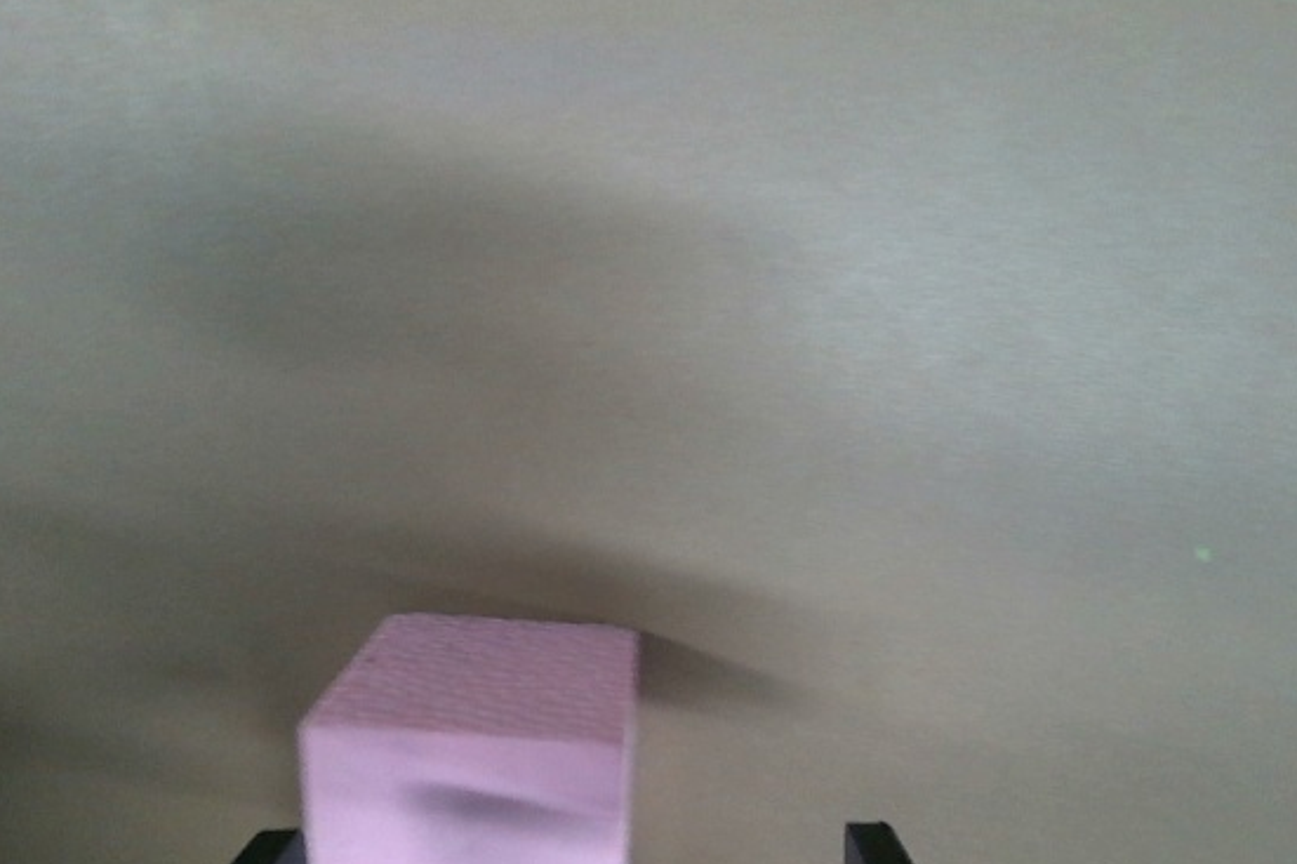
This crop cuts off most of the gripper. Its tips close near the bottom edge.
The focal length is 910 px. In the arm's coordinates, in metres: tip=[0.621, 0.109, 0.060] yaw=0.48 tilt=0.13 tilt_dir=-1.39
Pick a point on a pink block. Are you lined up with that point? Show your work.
Pink block: at (469, 747)
Going straight down, the gripper lands at: (580, 824)
Gap right in the image ~ -0.019 m
Gap up in the image ~ 0.016 m
Image right, in the arm's axes = (cos(yaw), sin(yaw)) = (cos(0.48), sin(0.48)) = (0.887, 0.462)
Image up, in the arm's axes = (-sin(yaw), cos(yaw)) = (-0.462, 0.887)
Move = gap right * image right + gap up * image up = -0.019 * (0.887, 0.462) + 0.016 * (-0.462, 0.887) = (-0.024, 0.005) m
Goal = tip + move = (0.621, 0.109) + (-0.024, 0.005) = (0.597, 0.114) m
Length of the move = sqrt((-0.024)**2 + 0.005**2) = 0.025 m
Lined up (within 0.02 m)? 0.025 >= 0.02, so no
